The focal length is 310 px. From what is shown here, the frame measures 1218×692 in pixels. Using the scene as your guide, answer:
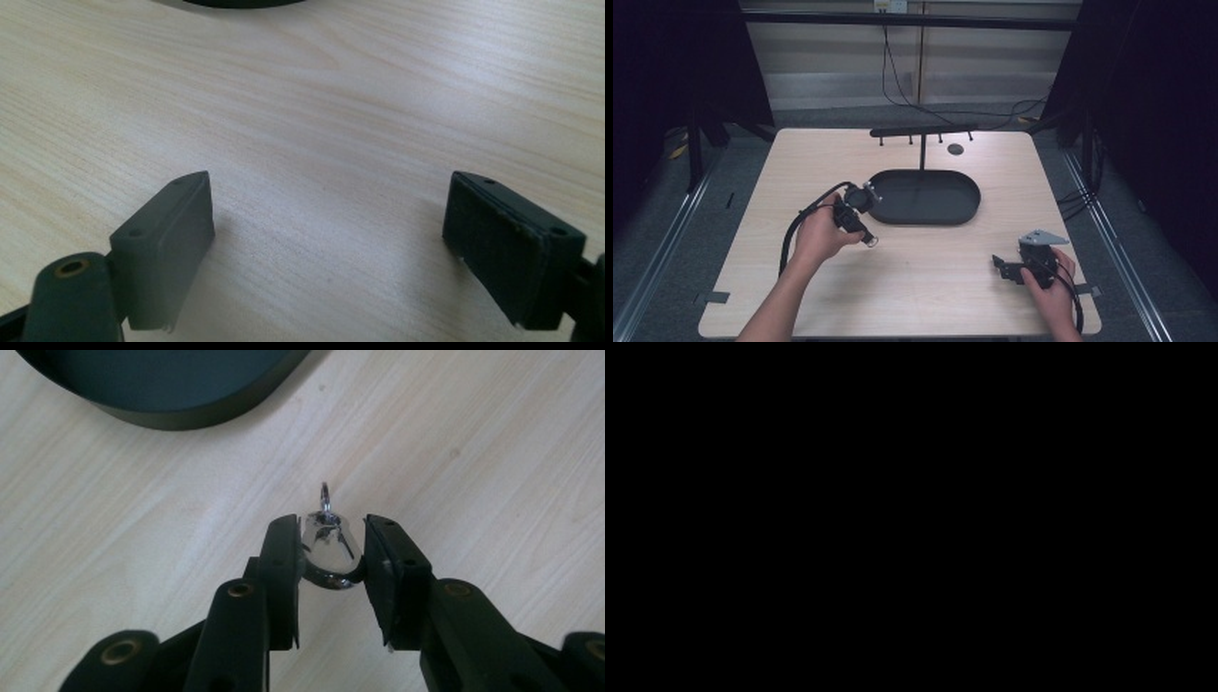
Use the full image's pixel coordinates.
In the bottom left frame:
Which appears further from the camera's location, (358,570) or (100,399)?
(100,399)

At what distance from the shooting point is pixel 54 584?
16.5 cm

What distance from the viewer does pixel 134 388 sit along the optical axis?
0.547 feet

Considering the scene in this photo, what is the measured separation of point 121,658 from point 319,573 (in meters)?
0.057

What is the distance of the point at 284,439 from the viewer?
172 mm

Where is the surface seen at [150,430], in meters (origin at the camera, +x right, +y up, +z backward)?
(-0.083, 0.049, -0.167)

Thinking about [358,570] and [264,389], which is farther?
[264,389]

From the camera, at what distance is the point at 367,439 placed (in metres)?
0.176

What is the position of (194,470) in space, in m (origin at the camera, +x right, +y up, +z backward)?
(-0.059, 0.028, -0.169)

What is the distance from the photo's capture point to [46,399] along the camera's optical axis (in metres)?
0.164

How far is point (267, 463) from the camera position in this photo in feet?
0.563

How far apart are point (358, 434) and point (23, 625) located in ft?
0.687

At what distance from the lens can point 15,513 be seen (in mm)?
163

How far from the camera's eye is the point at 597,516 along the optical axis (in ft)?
0.611

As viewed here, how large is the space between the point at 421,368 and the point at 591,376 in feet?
0.344

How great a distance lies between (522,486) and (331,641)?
0.145 m
